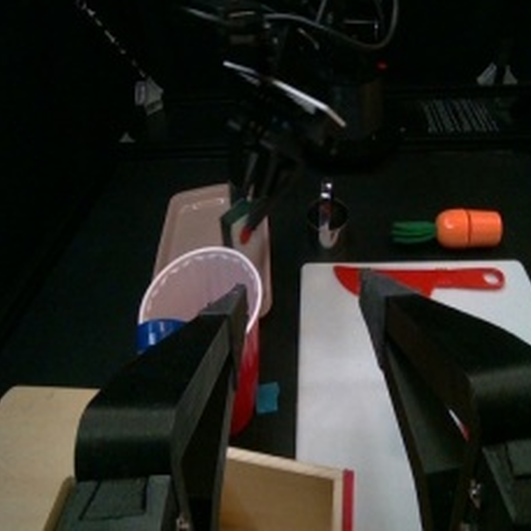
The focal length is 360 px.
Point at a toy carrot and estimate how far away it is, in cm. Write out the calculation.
Pixel: (455, 227)
Edges: (392, 228), (501, 228)
Span in the image = 501 - 392 = 109 px
Real span ≈ 11.1 cm
Distance from the camera = focal length * real span / span in the image = 360 * 11.1 / 109 = 36.7 cm
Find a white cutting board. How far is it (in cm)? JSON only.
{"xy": [345, 418], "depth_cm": 29.5}
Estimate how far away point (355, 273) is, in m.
0.387
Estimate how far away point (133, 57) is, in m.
0.601
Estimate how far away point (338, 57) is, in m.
0.511
